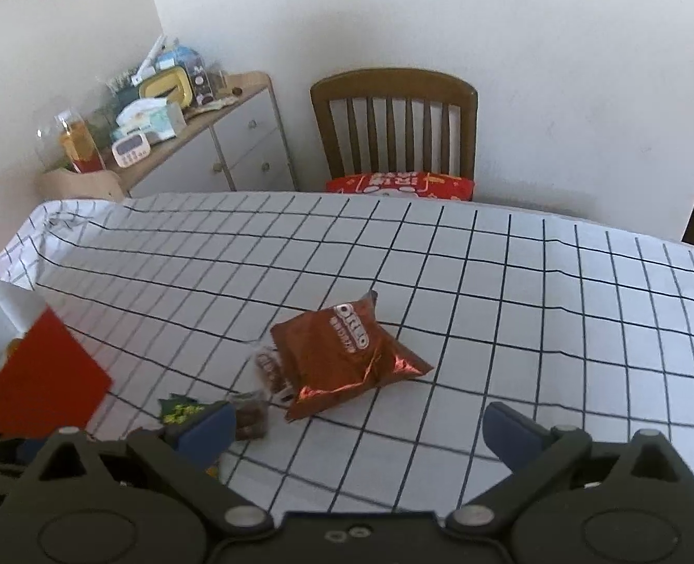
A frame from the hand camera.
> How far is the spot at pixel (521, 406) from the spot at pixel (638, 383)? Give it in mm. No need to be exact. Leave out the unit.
104
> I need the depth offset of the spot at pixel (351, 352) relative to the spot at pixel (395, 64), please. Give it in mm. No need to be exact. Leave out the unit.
-628
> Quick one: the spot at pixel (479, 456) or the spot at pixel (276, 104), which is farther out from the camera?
spot at pixel (276, 104)
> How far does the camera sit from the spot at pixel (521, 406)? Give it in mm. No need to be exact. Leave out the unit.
240
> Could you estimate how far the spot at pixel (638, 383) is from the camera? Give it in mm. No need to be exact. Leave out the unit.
228
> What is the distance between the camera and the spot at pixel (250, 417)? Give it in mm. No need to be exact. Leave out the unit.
247
